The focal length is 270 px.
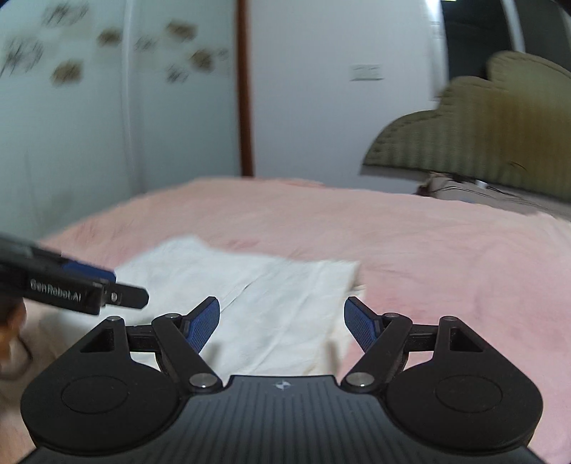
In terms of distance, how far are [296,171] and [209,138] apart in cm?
57.8

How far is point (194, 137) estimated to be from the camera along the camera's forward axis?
4.309ft

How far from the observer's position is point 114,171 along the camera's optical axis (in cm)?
90.9

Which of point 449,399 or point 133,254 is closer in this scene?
point 449,399

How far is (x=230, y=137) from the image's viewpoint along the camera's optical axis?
158.4 centimetres

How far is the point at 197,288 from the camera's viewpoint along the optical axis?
0.896 feet

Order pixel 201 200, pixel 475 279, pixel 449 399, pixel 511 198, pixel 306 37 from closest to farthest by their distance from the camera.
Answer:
pixel 449 399 → pixel 475 279 → pixel 201 200 → pixel 511 198 → pixel 306 37

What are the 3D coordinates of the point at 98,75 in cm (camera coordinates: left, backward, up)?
(73.8, -69.5, 66.0)

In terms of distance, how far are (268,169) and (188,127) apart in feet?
2.09

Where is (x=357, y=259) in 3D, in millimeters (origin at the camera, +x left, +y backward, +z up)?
(-102, -375, -24)

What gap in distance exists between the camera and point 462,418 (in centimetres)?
3.8

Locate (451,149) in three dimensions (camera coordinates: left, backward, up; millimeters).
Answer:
(-852, -1122, 481)

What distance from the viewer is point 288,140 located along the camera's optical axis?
5.250 feet

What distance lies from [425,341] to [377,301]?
209 millimetres

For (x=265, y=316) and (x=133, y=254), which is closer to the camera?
(x=265, y=316)

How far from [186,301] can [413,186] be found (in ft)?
4.52

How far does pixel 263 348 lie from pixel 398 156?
4.421 ft

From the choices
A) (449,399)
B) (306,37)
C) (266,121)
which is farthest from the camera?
(266,121)

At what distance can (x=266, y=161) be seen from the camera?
1728mm

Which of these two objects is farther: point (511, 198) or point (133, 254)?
point (511, 198)

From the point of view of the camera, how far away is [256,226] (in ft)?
1.64

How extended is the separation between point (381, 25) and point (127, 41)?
1308 millimetres

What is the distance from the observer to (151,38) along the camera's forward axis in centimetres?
85.0
